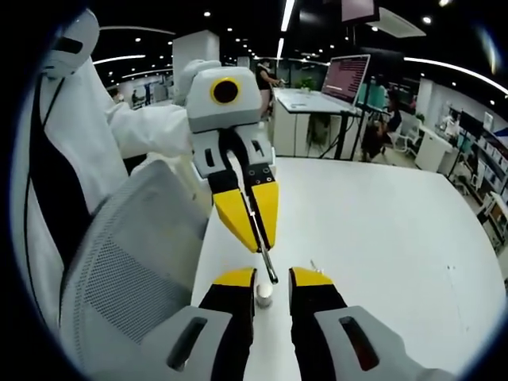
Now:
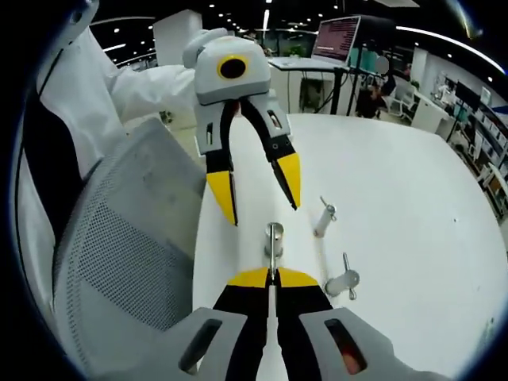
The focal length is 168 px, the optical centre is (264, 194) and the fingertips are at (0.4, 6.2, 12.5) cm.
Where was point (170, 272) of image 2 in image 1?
[169, 304]
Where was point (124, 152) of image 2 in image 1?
[130, 190]
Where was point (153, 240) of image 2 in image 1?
[155, 274]
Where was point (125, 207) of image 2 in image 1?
[129, 242]
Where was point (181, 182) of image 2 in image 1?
[182, 221]
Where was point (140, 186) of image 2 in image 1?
[143, 222]
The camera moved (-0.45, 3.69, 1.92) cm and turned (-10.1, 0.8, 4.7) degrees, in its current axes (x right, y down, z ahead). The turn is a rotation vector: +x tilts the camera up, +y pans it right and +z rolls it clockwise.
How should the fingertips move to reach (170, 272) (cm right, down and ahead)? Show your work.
Same point in image 1: (169, 304)
Lens distortion: too large to triangulate
Estimated depth: about 21.4 cm
Right of the camera: about -14.9 cm
Down from the camera: about 12.4 cm
Offset = (right, down, depth) - fingertips = (-14.9, 12.4, 21.4) - (0.4, 6.2, 12.5) = (-15.3, 6.2, 8.9) cm
Between the fingers? no
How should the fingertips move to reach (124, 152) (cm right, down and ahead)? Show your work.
Same point in image 1: (130, 190)
Lens distortion: too large to triangulate
Estimated depth: about 17.7 cm
Right of the camera: about -20.6 cm
Down from the camera: about -6.1 cm
Offset = (right, down, depth) - fingertips = (-20.6, -6.1, 17.7) - (0.4, 6.2, 12.5) = (-21.0, -12.3, 5.2) cm
Between the fingers? no
